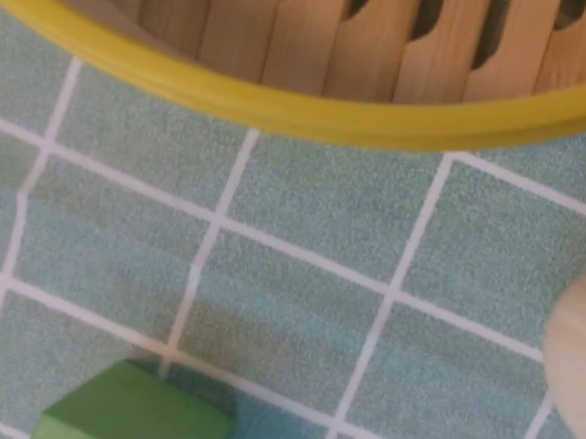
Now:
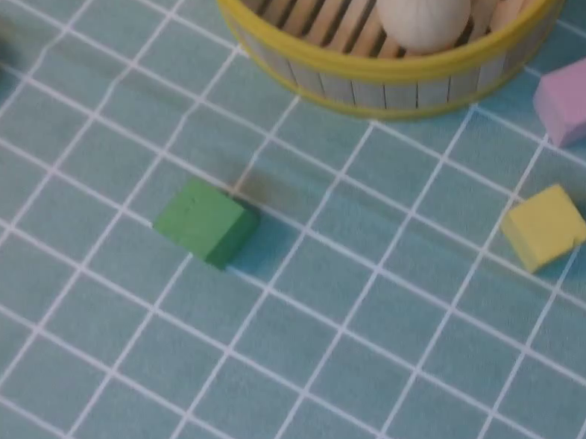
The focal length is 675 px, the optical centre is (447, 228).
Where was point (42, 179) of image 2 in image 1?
out of view
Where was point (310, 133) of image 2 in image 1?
[307, 199]
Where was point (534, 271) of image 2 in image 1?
out of view
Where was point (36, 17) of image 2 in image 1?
out of view
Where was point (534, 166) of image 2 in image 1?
out of view
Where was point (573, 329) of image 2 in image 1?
out of view
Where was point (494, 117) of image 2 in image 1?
out of view
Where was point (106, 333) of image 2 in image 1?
out of view
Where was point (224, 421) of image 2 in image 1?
out of view
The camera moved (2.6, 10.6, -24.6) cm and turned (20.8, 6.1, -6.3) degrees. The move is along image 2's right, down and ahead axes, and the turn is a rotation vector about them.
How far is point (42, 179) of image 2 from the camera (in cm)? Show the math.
Same point in image 1: out of view, so can't triangulate
Depth by eye ≈ 39.2 cm
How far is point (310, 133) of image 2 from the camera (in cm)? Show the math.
Same point in image 1: (307, 199)
Lens distortion: small
Without the rotation = (307, 199) rotated by (-20.8, -6.1, 6.3) degrees = (211, 433)
Parallax in y = 433 - 133 = 300 px
Pixels from centre = 433 - 228 = 205 px
Depth = (focal length · move down - pixels from centre · move ahead) / parallax = (675 · 10.6 - 205 · (-24.6)) / 300 = (7155 - (-5043)) / 300 = 12198 / 300 = 40.7 cm
